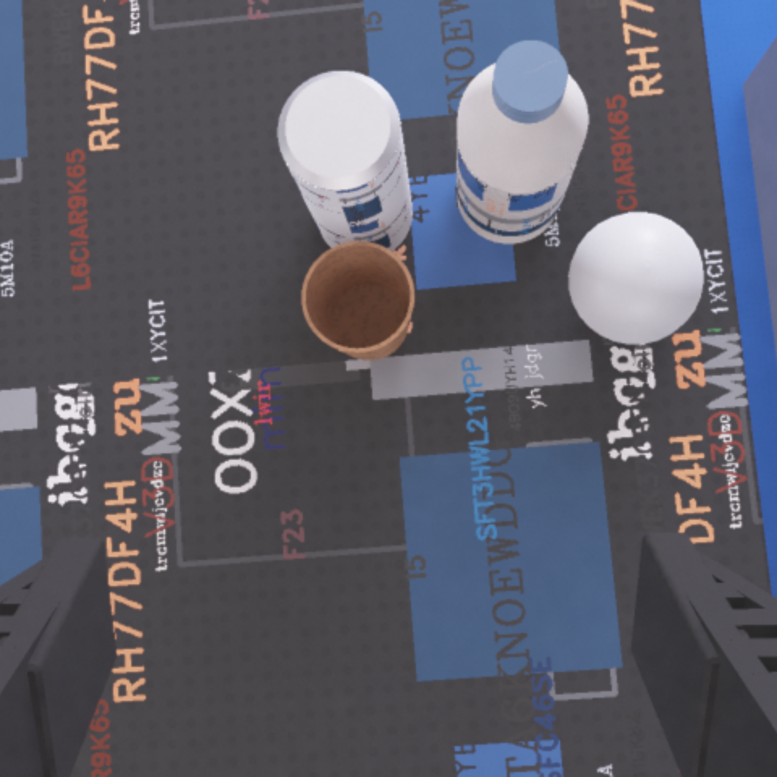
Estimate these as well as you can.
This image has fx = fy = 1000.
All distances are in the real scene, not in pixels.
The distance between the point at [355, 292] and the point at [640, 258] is 15.6 centimeters.
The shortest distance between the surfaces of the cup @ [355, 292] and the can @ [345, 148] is 0.6 centimeters.
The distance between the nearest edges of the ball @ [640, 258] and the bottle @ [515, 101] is 2.1 centimeters.
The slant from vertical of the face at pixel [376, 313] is 90°.
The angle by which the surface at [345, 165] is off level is 0°.
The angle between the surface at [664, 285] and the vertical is 66°.
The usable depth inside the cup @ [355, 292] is 6.4 centimeters.
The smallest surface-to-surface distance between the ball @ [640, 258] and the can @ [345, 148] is 8.9 centimeters.
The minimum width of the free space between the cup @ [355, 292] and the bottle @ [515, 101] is 4.9 centimeters.
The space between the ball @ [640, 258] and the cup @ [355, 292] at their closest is 8.1 centimeters.
